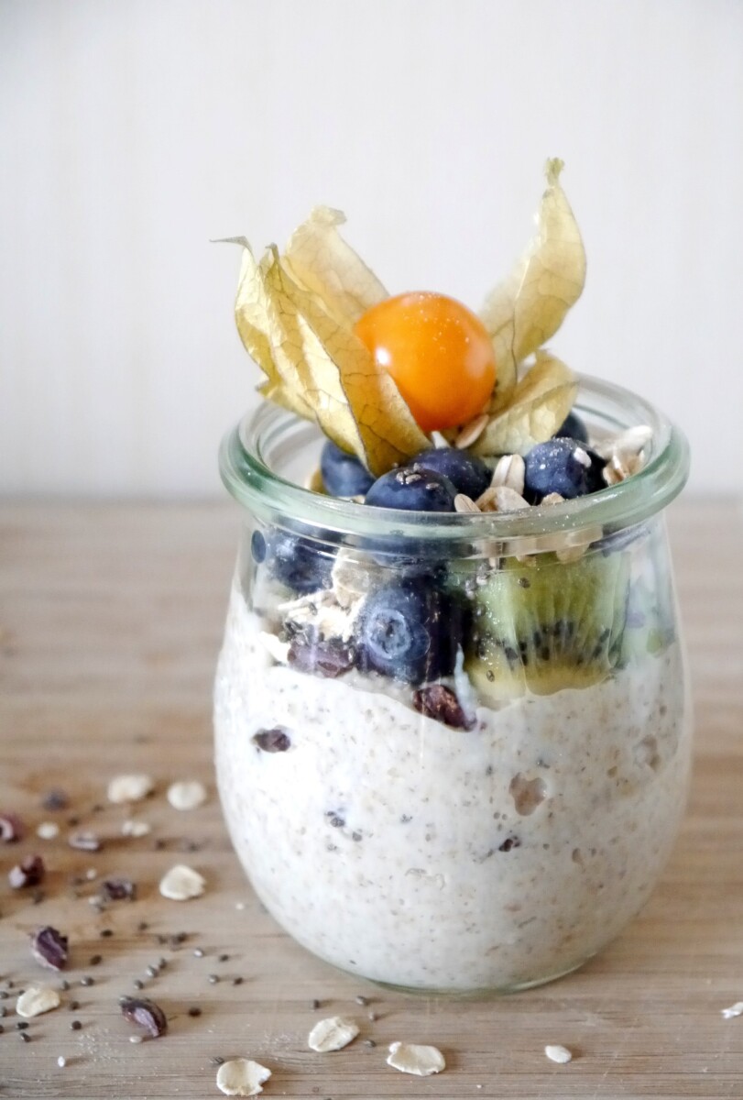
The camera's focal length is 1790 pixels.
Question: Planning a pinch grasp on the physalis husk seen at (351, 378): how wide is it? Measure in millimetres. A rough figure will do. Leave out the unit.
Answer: 51

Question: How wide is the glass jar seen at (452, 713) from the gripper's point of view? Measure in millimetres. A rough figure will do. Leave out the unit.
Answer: 73

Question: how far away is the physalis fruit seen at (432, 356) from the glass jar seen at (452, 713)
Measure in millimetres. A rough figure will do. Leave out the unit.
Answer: 56

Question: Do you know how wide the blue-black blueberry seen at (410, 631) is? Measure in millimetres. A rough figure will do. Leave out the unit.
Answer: 17

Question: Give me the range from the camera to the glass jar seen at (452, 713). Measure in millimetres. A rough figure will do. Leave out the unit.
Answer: 266

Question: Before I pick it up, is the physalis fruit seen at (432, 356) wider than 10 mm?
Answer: yes

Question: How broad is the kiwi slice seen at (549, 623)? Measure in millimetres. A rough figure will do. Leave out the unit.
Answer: 28

